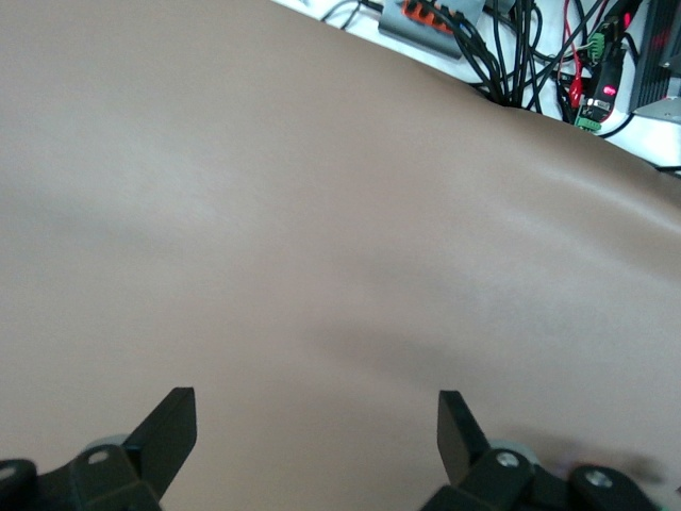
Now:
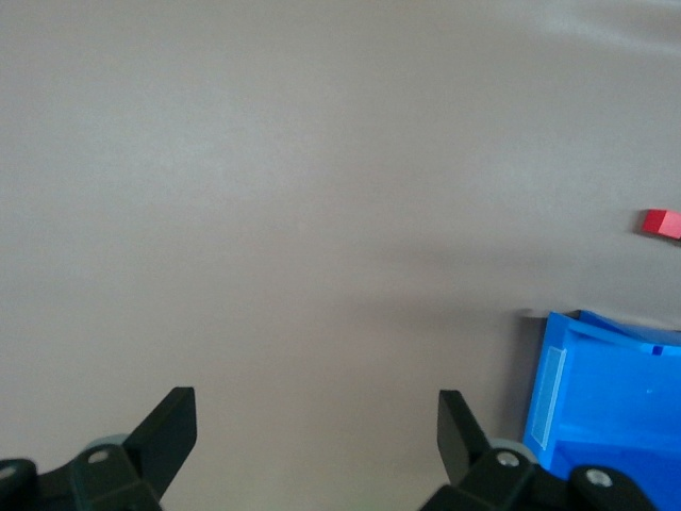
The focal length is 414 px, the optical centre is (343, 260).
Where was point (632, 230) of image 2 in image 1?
hidden
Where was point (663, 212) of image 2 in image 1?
hidden
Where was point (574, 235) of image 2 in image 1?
hidden
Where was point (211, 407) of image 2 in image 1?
out of view
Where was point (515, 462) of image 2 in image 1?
on the gripper
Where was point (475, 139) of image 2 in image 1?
[384, 322]
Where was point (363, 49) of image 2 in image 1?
[263, 165]
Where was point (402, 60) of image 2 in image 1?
[313, 193]
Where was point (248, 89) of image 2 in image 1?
[88, 173]
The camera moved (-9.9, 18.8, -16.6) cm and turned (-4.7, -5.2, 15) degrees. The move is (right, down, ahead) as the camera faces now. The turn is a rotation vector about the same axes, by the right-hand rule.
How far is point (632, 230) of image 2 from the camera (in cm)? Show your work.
Match in image 1: hidden, so can't triangulate
Estimated depth: about 62.7 cm
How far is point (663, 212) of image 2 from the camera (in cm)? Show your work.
Match in image 1: hidden, so can't triangulate
Estimated depth: about 59.6 cm
